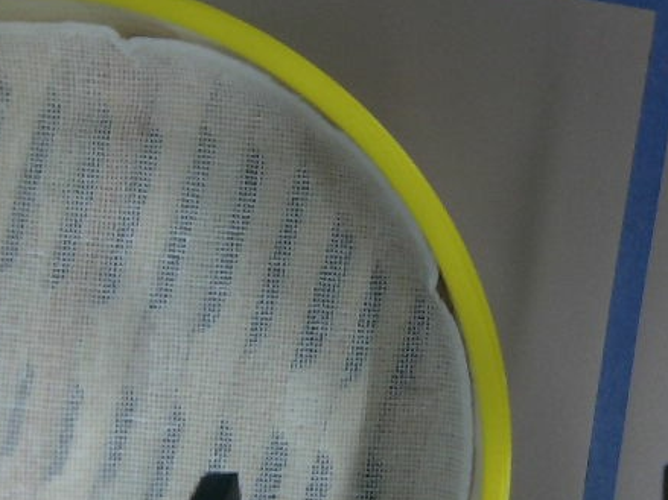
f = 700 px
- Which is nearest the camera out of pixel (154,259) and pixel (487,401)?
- Pixel (487,401)
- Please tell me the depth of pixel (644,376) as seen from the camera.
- 21.4 cm
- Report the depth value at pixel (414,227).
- 19.1 cm
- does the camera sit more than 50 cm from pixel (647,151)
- No
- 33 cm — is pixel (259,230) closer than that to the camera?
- Yes
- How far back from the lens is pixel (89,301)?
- 20.0 cm
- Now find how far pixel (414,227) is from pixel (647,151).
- 8.0 cm
